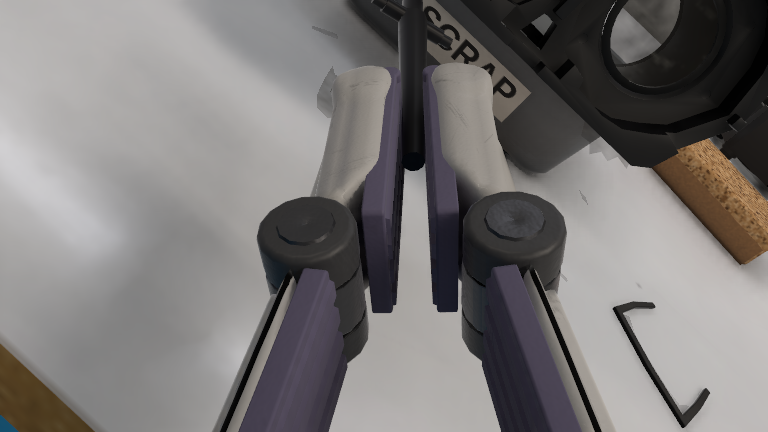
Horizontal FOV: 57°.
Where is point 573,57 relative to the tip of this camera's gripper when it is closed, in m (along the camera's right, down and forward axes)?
(0.058, -0.042, 0.099)

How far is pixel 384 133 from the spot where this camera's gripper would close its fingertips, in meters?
0.016

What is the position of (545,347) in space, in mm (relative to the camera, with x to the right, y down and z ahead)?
(20, 16, 85)

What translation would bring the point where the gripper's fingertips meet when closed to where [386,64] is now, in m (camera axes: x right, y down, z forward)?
(-0.004, -0.062, 0.206)

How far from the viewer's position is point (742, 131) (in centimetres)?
61.3

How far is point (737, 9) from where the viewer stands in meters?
0.230

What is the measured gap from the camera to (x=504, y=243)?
9.8 cm

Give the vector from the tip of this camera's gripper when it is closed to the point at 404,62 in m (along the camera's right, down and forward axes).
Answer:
(-0.001, -0.022, 0.018)

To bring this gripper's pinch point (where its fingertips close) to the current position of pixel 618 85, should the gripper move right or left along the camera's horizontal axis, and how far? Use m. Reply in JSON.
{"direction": "right", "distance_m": 0.075}

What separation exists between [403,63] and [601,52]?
4.32 inches

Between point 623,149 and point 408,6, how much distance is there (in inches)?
4.10

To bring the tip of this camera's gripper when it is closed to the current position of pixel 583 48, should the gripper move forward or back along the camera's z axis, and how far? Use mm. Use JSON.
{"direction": "forward", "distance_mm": 98}

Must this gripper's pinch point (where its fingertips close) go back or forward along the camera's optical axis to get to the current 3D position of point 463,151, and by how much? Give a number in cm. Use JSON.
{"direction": "back", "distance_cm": 2.1}

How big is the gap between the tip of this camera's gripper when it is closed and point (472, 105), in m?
0.016

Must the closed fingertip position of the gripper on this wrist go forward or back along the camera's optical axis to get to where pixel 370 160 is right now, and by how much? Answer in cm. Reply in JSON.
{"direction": "back", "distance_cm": 2.1}

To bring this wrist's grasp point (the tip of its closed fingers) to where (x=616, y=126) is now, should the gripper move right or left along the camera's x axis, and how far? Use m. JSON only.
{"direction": "right", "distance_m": 0.072}

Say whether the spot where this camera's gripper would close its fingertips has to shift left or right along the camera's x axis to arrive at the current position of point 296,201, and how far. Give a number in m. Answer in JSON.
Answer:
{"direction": "left", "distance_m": 0.019}

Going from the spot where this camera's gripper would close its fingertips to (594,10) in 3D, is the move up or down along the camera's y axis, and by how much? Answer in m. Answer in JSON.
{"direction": "up", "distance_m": 0.055}

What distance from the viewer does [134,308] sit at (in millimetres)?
173
